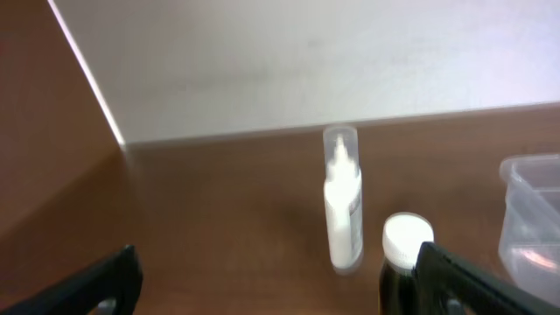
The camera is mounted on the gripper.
**Question:** Does the spray bottle at (x=344, y=206) sit on the left-hand side of the gripper in this picture?
**Answer:** No

**Question:** How far ahead of the fingertips, along the approach axis, is the spray bottle at (x=344, y=206) (centimetres)? Roughly is fine.
**Answer:** 13 centimeters

**Question:** How far is the tub at (x=534, y=218) beyond where the jaws currently end, along the gripper axis (centimetres)? Roughly is fine.
**Answer:** 10 centimeters

**Question:** sideways offset the tub at (x=534, y=218) vs gripper
Give it in centimetres. Roughly is fine.
**Answer:** 19 centimeters to the right

